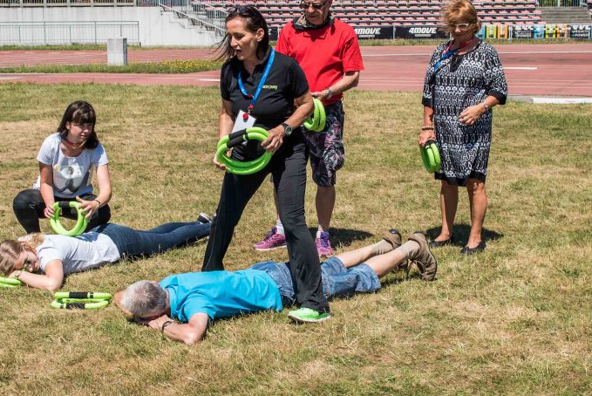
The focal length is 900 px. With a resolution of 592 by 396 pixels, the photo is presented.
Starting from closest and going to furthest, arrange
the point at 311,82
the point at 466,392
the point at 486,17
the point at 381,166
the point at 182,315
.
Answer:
the point at 466,392
the point at 182,315
the point at 311,82
the point at 381,166
the point at 486,17

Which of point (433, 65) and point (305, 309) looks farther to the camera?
point (433, 65)

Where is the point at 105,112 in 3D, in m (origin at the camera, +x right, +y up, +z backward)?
(-3.23, 1.45, -15.51)

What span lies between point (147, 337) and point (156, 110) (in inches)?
423

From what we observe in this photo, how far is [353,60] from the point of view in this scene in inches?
285

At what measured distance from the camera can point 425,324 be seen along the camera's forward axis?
220 inches

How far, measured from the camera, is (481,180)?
729 centimetres

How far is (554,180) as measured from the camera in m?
9.96

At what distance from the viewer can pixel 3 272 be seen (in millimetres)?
6557

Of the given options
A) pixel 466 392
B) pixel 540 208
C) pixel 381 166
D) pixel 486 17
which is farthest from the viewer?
pixel 486 17

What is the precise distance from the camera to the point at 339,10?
4836cm

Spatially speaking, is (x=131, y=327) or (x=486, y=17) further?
(x=486, y=17)

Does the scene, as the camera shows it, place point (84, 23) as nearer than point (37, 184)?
No

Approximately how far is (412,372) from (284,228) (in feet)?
4.41

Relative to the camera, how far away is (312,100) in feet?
19.3

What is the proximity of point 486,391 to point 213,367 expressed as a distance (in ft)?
4.84

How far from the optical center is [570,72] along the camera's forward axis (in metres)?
24.1

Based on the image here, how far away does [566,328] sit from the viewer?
5435 mm

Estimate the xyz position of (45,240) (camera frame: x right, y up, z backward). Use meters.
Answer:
(-1.86, -0.31, -6.79)

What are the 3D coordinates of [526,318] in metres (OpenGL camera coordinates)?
(1.44, -0.76, -5.62)

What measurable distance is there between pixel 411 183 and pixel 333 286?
4.24 meters

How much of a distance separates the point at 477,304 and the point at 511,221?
2546mm

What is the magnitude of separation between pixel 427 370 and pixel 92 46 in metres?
41.2
